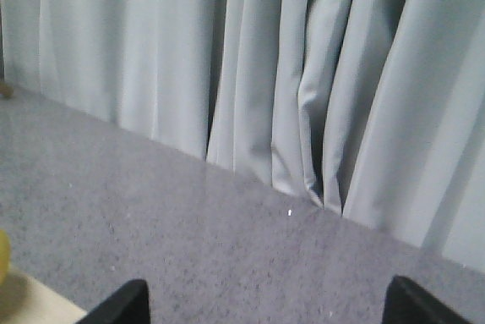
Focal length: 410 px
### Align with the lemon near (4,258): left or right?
Left

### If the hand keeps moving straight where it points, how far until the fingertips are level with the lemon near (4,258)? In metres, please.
0.142 m

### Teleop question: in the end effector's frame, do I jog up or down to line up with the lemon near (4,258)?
Down

